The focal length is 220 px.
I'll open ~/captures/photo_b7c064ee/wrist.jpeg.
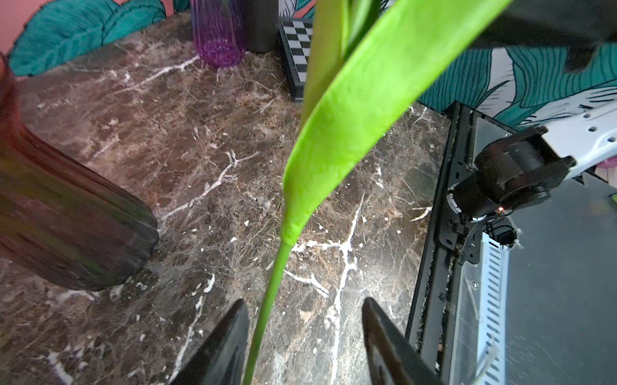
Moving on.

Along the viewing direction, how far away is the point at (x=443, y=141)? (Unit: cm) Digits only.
48.1
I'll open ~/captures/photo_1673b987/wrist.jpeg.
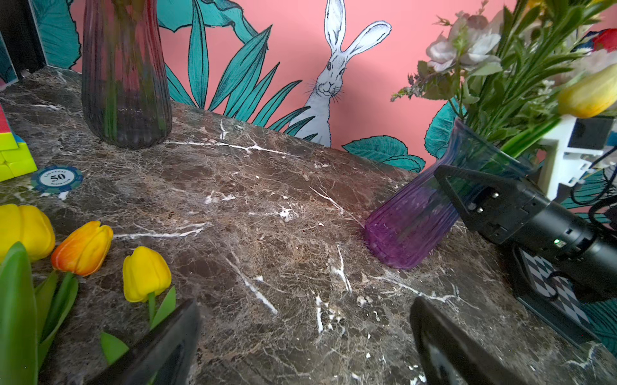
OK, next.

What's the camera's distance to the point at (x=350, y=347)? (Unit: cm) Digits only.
24.9
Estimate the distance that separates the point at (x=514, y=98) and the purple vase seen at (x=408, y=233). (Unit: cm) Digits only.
18.9
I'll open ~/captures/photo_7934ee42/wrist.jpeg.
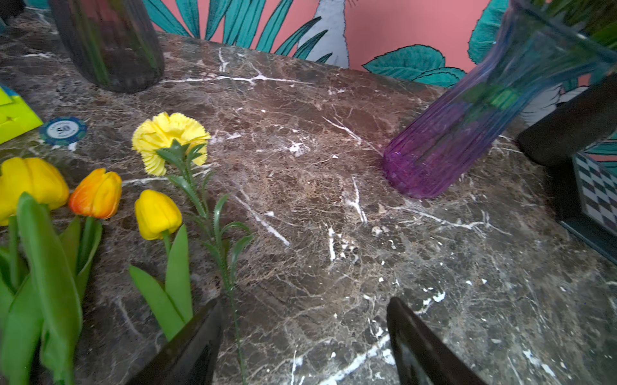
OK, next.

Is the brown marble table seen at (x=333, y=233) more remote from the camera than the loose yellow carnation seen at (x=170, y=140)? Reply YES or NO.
YES
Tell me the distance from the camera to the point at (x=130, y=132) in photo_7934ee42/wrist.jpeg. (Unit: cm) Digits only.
27.2
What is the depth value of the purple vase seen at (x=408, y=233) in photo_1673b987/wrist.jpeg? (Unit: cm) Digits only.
31.6
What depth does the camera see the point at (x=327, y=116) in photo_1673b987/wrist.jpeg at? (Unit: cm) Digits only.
57.1
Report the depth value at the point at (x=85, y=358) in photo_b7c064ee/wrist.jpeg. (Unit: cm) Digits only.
22.0
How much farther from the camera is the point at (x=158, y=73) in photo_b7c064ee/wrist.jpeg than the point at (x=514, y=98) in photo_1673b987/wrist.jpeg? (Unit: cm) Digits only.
20.1
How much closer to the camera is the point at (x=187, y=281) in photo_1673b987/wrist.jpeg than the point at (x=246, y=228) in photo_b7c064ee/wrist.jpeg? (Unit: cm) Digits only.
8.5
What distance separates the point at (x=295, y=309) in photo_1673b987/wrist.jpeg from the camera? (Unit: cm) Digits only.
25.3
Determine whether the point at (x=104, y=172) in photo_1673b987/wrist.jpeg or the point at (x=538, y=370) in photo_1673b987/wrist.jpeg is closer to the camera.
point at (x=104, y=172) in photo_1673b987/wrist.jpeg
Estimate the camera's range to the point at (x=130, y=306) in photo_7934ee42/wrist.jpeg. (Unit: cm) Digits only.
18.6
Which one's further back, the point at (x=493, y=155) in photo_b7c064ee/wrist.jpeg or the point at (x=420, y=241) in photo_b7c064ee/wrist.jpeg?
point at (x=420, y=241) in photo_b7c064ee/wrist.jpeg
